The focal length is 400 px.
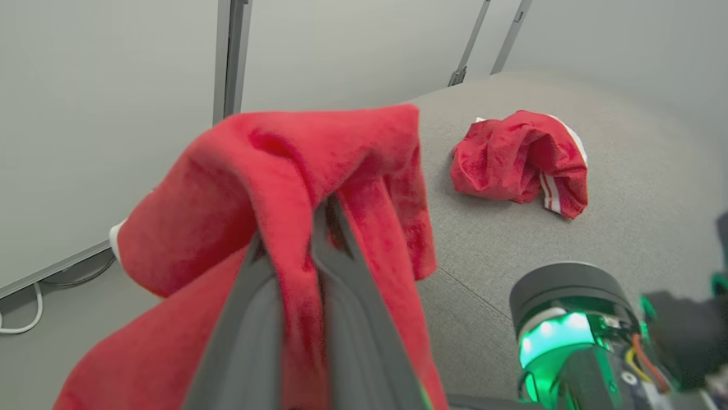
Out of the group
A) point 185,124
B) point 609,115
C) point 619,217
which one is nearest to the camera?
point 619,217

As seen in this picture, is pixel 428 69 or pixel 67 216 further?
pixel 428 69

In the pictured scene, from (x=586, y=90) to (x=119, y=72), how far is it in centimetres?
107.3

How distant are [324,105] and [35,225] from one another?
2.151 ft

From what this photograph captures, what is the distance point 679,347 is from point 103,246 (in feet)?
2.547

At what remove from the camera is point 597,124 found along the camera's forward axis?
82.2 centimetres

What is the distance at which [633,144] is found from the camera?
0.778 m

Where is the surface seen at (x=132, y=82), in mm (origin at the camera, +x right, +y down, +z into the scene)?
(-345, -181, 544)

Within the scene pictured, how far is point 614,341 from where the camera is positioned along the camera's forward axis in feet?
0.463

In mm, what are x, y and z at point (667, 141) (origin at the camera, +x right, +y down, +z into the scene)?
(614, -131, 872)

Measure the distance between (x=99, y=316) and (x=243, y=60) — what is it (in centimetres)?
51.3

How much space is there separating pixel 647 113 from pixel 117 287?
1.222 metres

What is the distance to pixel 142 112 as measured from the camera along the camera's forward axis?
58.4 centimetres

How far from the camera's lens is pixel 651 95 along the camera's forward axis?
1.193m

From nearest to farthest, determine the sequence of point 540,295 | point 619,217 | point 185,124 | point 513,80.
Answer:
point 540,295, point 619,217, point 185,124, point 513,80

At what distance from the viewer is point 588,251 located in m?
0.473

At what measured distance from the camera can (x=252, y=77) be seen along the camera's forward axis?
742mm

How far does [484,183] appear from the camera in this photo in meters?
0.469

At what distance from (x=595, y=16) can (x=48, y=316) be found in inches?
60.31

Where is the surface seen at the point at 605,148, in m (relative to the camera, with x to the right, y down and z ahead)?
(0.407, -0.097, 0.722)

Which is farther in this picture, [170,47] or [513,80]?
[513,80]

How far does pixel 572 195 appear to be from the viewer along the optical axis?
0.499 m

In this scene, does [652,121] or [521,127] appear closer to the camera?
[521,127]
